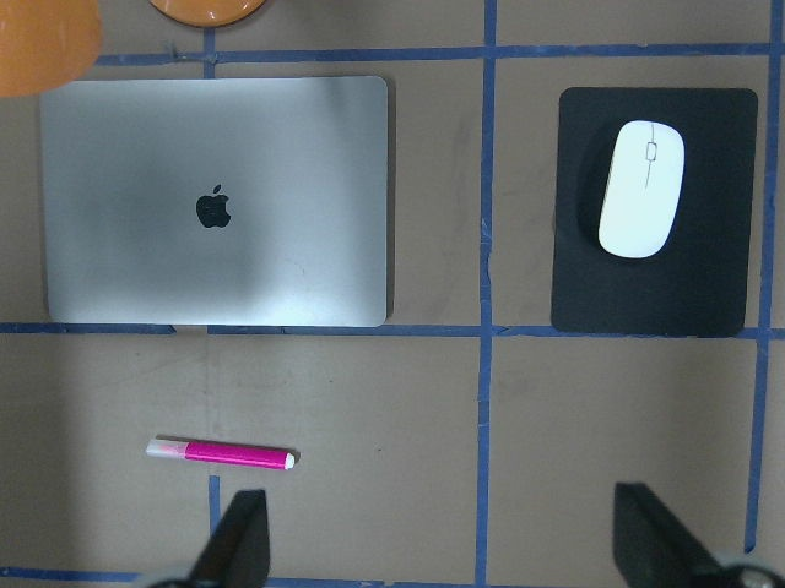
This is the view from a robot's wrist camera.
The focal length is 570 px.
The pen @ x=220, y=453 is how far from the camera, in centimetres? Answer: Roughly 51.2cm
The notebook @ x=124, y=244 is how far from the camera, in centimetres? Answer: Roughly 50.2cm
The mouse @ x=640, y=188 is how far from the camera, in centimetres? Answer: Roughly 45.9cm
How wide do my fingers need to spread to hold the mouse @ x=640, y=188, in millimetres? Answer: Roughly 58mm
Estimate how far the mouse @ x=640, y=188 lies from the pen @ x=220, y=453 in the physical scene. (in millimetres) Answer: Roughly 429mm
